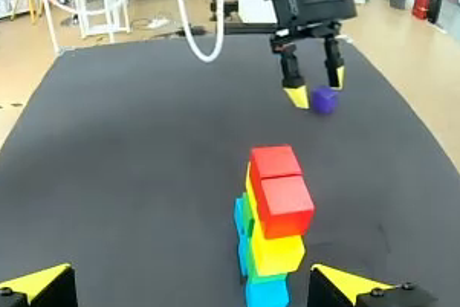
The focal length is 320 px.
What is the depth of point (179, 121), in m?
0.46
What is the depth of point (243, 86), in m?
0.53
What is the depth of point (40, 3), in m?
3.53
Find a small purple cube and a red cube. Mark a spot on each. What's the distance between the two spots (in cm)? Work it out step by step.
Small purple cube: at (324, 95), depth ≈ 46.0 cm
Red cube: at (283, 199), depth ≈ 20.3 cm
Difference across the image ≈ 17.8 cm
Depth difference = 46.0 - 20.3 = 25.7 cm
Total distance = sqrt(difference across the image^2 + depth difference^2) = sqrt(17.8^2 + 25.7^2) = 31.3 cm
